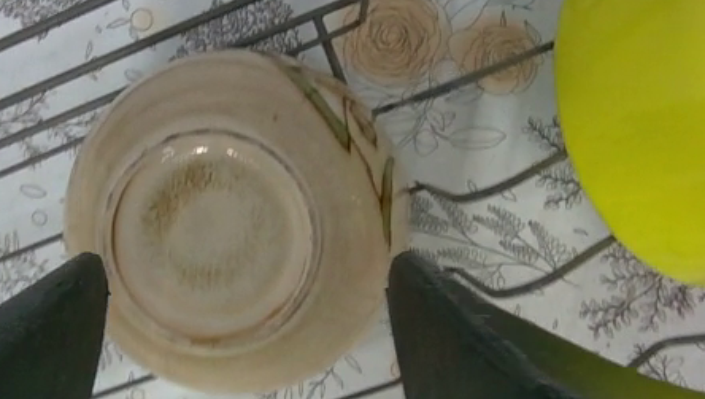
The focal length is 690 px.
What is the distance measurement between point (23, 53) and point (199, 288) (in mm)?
152

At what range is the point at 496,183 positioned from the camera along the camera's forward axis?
26.7cm

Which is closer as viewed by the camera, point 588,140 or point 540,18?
point 588,140

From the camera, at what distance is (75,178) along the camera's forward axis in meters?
0.189

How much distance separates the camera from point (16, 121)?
0.869 ft

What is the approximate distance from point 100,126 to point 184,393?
12.5cm

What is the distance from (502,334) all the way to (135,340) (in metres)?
0.116

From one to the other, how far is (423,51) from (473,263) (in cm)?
8.2

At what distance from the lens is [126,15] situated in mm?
264

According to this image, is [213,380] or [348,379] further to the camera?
[348,379]

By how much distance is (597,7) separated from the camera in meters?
0.187

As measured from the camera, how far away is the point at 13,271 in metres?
0.266

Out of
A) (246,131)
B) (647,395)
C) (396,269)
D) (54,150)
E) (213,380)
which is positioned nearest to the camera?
(647,395)

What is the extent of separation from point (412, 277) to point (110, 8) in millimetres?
194

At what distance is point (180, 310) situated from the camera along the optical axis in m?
0.179

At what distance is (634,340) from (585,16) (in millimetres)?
133

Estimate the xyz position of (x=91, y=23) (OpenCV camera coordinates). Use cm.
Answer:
(-10.6, -7.1, 26.4)

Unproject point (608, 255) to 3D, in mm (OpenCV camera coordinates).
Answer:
(92, 20, 268)

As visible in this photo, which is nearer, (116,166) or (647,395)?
(647,395)

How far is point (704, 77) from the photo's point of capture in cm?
16.8

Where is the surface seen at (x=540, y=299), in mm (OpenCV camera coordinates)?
(68, 37, 268)

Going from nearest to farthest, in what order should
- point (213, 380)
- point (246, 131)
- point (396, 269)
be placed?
point (396, 269), point (246, 131), point (213, 380)

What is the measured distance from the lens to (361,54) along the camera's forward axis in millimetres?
265
